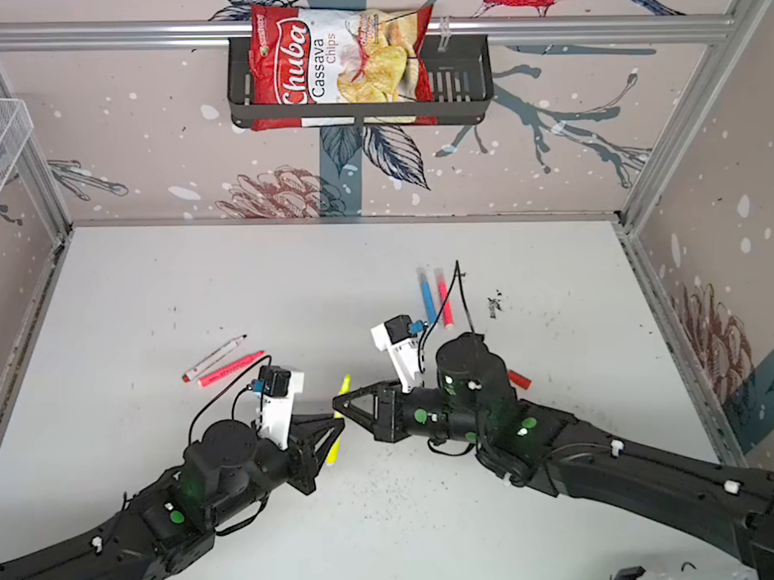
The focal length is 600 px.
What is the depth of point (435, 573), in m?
0.82
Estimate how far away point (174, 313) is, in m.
1.10
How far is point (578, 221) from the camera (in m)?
1.26
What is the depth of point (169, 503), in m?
0.62
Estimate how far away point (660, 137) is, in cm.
111.8
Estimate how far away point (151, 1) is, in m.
0.93
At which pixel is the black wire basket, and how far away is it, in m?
(461, 69), 0.961 m
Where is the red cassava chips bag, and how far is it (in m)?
(303, 53), 0.891 m
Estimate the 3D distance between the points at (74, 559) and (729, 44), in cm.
115.1
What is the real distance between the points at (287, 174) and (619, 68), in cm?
62.5
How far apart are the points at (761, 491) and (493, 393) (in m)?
0.23
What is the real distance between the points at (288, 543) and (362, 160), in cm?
70.4
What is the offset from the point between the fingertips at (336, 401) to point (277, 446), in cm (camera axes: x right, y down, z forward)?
-7.2, 3.5, -7.9
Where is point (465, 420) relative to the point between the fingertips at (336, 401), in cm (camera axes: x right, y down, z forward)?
13.5, -0.9, -13.4
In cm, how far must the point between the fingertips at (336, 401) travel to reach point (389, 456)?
19.3
